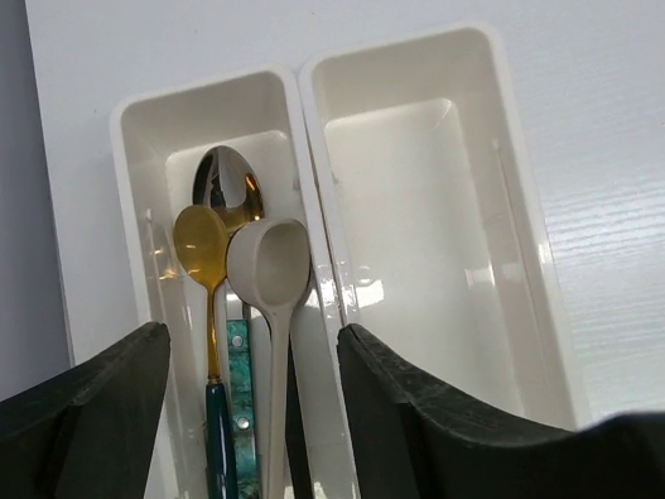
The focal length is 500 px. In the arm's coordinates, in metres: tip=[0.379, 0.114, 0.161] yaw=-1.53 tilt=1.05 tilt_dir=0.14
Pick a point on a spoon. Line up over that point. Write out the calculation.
Spoon: at (200, 234)
Going straight down, the gripper lands at: (292, 338)
Gap right in the image ≈ -0.055 m
Gap up in the image ≈ 0.060 m
Image right, in the arm's axes = (cos(yaw), sin(yaw)) = (cos(-1.53), sin(-1.53)) = (0.041, -0.999)
Image up, in the arm's axes = (-sin(yaw), cos(yaw)) = (0.999, 0.041)
Move = gap right * image right + gap up * image up = -0.055 * (0.041, -0.999) + 0.060 * (0.999, 0.041) = (0.058, 0.057) m
Target = tip + move = (0.379, 0.114) + (0.058, 0.057) = (0.437, 0.171) m
Length of the move = sqrt(0.058^2 + 0.057^2) = 0.081 m
Already lined up (within 0.02 m)? 0.081 >= 0.02, so no
